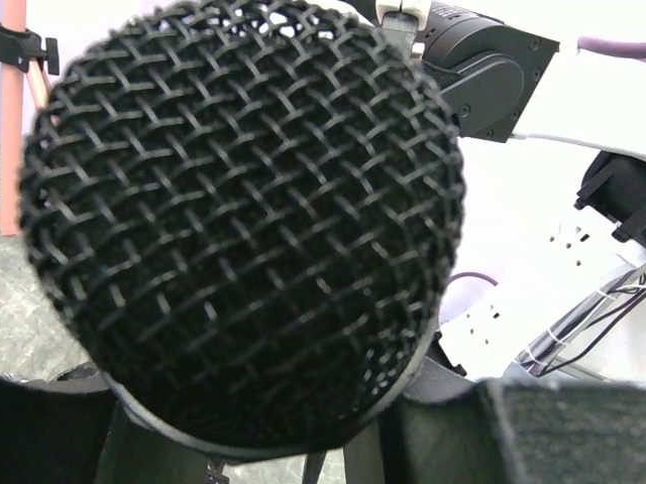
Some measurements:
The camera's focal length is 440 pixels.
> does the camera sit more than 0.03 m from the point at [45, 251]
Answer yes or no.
Yes
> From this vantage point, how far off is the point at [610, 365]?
Somewhere near 0.844 m.
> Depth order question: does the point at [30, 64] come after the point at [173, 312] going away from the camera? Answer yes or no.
Yes
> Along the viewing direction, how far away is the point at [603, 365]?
Approximately 0.846 m.
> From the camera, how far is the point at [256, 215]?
Somewhere near 0.060 m.
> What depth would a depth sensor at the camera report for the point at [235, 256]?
About 0.058 m.
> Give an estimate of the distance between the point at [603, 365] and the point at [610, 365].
About 0.012 m apart.
